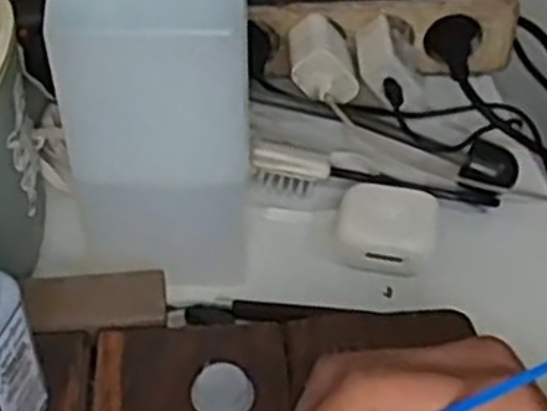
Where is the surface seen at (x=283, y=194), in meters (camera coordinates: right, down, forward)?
(0.006, -0.007, 0.561)

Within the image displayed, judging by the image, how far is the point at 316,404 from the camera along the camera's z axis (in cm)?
31.9

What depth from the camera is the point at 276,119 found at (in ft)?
1.992

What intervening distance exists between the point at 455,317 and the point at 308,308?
79mm

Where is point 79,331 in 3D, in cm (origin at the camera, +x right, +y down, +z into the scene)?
(-9.4, 6.1, 44.7)

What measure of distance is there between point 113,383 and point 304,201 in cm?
18.6

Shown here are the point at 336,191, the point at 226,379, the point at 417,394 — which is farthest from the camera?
the point at 336,191

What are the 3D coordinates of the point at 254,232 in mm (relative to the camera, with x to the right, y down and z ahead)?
(-11, 16, 544)

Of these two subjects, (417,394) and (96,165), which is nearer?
(417,394)

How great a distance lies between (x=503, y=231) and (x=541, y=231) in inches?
0.84

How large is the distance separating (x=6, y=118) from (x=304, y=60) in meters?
0.209

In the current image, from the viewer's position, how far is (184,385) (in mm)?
422

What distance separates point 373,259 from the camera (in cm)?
51.8

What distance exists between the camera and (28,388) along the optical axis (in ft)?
1.273

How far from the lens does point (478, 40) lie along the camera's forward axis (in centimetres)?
61.9

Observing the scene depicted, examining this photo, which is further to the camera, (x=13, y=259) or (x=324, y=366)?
(x=13, y=259)

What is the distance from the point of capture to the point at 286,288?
1.691 feet

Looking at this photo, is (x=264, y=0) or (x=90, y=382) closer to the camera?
(x=90, y=382)

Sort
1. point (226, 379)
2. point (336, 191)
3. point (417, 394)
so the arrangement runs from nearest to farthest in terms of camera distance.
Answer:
point (417, 394) < point (226, 379) < point (336, 191)

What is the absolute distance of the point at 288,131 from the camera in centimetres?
60.9

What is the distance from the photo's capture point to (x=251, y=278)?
52.1cm

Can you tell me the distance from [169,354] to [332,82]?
0.735ft

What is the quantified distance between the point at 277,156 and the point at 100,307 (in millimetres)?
152
